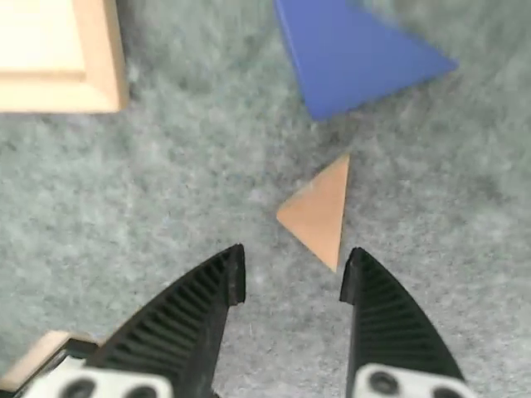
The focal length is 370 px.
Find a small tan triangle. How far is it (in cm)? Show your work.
Location: (319, 212)
Edges: (281, 205), (343, 212)
Size in the image = sqrt((343 - 281)^2 + (212 - 205)^2) = 62 px
Physical size: about 2.4 cm
Distance from the camera = focal length * physical size / size in the image = 370 * 2.4 / 62 = 14.3 cm
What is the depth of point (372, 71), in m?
0.12
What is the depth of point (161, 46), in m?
0.12
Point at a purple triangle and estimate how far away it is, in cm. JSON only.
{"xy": [348, 54], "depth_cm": 11.6}
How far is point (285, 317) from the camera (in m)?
0.17
